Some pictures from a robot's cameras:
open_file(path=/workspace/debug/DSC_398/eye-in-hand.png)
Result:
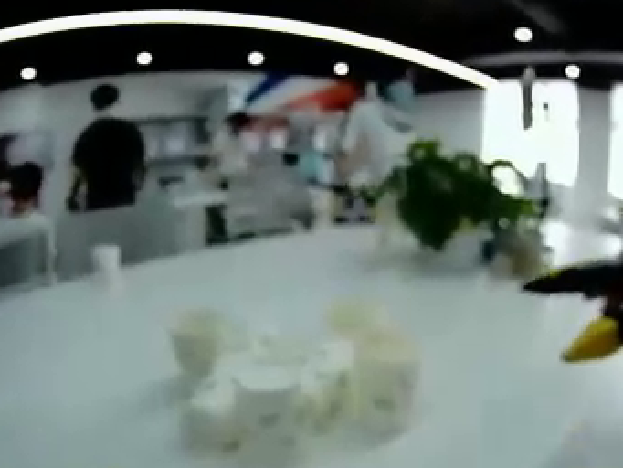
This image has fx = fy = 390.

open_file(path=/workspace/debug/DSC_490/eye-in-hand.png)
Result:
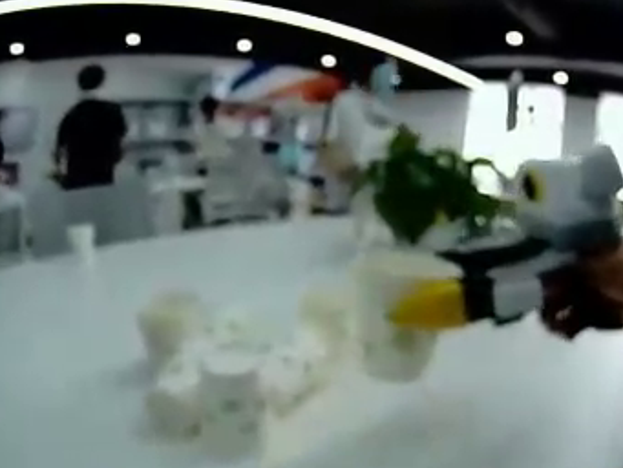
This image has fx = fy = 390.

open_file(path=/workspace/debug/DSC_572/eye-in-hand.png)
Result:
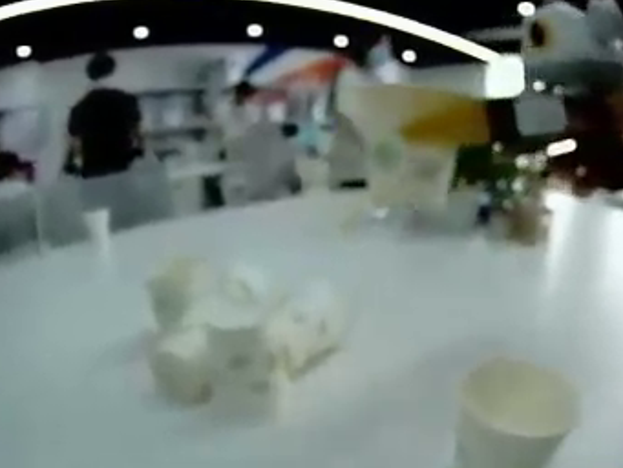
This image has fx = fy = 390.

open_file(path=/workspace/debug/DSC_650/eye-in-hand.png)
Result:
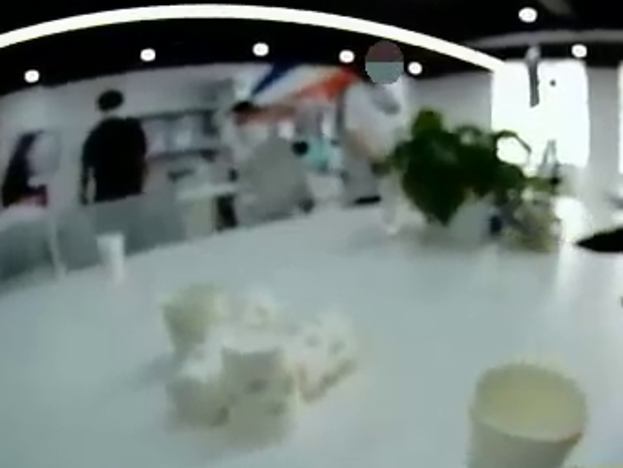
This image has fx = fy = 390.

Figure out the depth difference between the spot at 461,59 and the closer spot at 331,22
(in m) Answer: ~1.61 m.
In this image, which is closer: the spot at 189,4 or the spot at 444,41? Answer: The spot at 189,4.
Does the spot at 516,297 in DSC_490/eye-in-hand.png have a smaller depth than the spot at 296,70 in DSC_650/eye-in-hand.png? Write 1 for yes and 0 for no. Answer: 1
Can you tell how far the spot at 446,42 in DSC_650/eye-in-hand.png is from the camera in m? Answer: ~5.01 m.
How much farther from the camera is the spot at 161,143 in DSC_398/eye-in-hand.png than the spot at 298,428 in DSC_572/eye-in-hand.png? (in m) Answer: 4.58 m.
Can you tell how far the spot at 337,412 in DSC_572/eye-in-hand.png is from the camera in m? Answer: ~0.29 m.
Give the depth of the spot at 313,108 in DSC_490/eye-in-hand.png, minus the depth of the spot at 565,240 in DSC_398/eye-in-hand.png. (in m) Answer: 4.68 m.
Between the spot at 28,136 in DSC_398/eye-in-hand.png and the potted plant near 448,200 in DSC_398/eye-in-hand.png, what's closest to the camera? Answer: The potted plant near 448,200 in DSC_398/eye-in-hand.png.
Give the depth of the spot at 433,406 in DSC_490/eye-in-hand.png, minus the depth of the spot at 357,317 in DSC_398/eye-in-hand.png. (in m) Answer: -0.07 m.
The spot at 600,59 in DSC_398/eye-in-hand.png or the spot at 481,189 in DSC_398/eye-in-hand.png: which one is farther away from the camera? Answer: The spot at 600,59 in DSC_398/eye-in-hand.png.
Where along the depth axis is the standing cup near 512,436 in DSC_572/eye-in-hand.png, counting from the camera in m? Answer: ~0.15 m.
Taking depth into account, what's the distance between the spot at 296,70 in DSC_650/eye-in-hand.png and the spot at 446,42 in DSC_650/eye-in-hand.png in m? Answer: ~2.28 m.
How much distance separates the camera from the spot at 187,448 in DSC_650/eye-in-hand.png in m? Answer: ~0.28 m.
